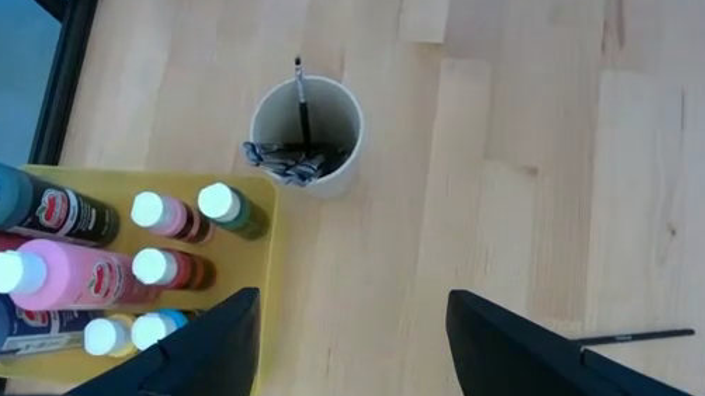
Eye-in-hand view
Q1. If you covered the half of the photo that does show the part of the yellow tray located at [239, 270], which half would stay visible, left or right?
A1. right

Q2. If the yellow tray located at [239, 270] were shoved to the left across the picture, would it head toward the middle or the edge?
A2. the edge

